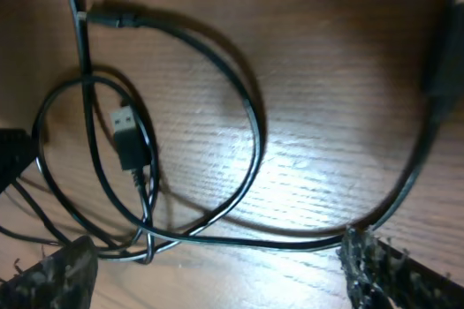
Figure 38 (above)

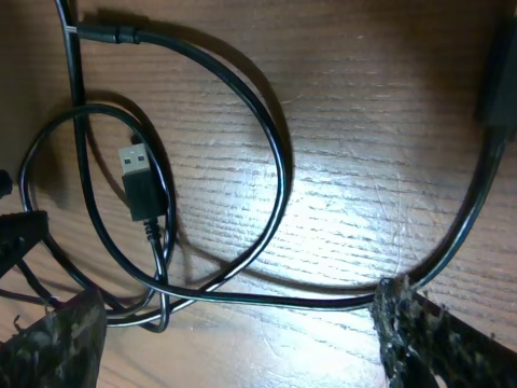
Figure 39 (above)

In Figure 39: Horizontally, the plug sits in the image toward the left.
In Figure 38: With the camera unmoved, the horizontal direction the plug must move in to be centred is right.
